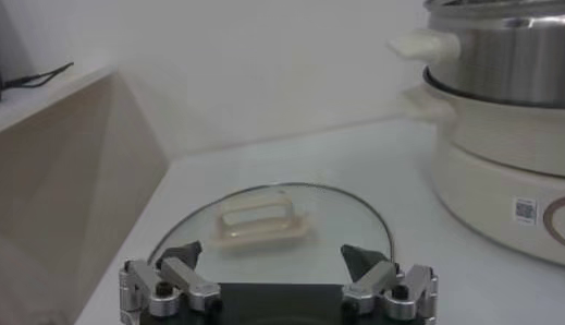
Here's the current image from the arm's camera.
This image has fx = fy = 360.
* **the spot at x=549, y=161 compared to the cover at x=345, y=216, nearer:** The spot at x=549, y=161.
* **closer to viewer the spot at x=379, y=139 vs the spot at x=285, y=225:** The spot at x=285, y=225.
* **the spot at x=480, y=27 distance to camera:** 28.3 cm.
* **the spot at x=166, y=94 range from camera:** 66.8 cm.
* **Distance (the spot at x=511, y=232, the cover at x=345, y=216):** 16.6 cm.
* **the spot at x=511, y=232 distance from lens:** 33.1 cm.
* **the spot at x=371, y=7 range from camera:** 59.7 cm.
